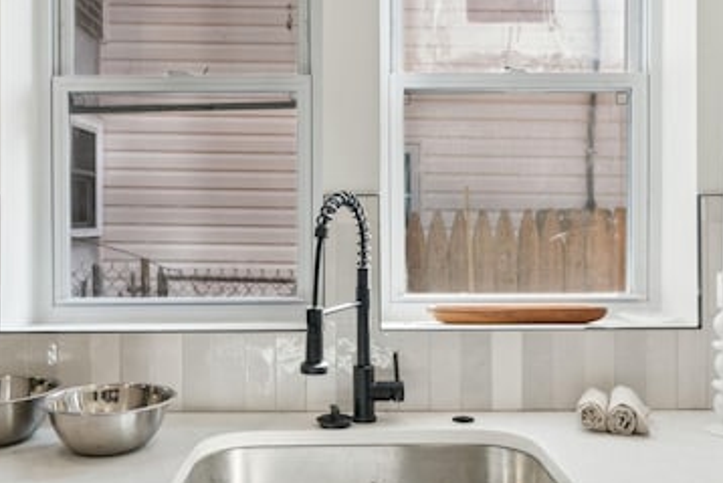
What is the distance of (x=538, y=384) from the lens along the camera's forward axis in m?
1.81

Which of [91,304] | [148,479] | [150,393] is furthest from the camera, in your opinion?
[91,304]

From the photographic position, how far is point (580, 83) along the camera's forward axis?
202 centimetres

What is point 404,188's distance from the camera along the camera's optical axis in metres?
2.05

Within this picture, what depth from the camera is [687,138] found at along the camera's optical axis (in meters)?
1.84

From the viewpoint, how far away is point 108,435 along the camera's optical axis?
1.45 metres

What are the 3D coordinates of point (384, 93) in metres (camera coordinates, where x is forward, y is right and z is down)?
(1.98, 0.06, -0.38)

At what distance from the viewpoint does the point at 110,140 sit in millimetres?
2065

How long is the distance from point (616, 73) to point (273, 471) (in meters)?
1.31

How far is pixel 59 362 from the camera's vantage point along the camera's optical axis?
1.79 meters

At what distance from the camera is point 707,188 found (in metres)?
1.80

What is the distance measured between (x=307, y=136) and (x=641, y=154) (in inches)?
34.4

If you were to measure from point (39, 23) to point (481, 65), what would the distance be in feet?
3.82

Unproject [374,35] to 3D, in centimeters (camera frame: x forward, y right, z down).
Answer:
(174, 3, -47)

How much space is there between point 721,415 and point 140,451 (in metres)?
1.18

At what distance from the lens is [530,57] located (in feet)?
6.73

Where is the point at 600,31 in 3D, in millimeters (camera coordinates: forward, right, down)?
(2053, 642, -564)

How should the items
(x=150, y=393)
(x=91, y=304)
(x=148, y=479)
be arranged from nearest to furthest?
(x=148, y=479) → (x=150, y=393) → (x=91, y=304)

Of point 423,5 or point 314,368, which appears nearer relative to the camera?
point 314,368

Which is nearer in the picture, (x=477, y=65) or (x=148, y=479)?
(x=148, y=479)

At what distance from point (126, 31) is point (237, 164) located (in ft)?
1.54

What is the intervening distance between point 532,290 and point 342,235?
0.58m

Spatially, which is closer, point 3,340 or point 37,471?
point 37,471
